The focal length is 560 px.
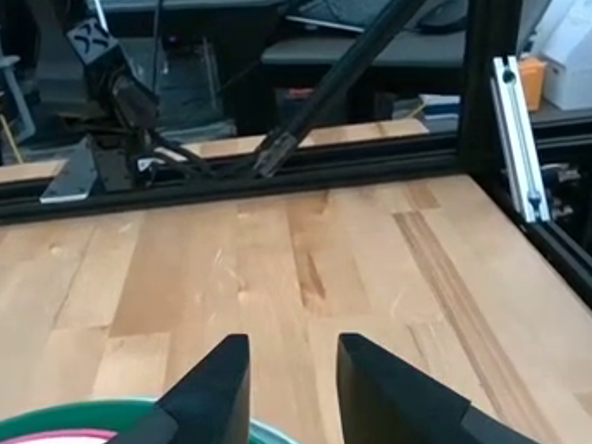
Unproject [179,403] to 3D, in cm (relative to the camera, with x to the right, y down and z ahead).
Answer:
(-1.6, 2.4, 7.2)

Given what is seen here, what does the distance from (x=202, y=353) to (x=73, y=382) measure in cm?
8.7

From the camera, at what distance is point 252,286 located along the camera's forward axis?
1.421 feet

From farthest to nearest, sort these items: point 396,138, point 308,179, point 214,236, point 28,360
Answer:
point 396,138 → point 308,179 → point 214,236 → point 28,360

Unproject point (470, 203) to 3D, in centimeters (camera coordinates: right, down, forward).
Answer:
(15.7, -1.5, 52.9)

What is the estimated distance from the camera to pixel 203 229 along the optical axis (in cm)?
51.9

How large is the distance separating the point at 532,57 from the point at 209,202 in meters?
2.82

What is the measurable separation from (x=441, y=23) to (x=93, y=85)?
1.728 feet

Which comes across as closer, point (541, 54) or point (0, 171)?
point (0, 171)

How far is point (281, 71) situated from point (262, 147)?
334 mm

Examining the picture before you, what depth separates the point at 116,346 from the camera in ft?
1.24

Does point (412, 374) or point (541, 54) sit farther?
point (541, 54)

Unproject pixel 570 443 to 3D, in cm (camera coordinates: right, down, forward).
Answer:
(14.0, 11.4, 29.2)

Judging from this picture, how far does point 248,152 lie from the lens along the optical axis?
64.0 centimetres

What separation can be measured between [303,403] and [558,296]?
19.9cm

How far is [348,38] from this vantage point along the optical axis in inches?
33.90

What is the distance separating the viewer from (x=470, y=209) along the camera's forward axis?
0.52 m

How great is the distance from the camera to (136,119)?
0.52 m

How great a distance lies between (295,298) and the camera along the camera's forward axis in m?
0.42

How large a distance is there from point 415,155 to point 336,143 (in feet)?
0.29

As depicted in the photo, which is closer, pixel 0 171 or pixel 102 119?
pixel 102 119

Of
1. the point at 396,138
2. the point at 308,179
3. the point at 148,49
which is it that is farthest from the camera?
the point at 148,49

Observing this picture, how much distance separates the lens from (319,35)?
2.893 feet
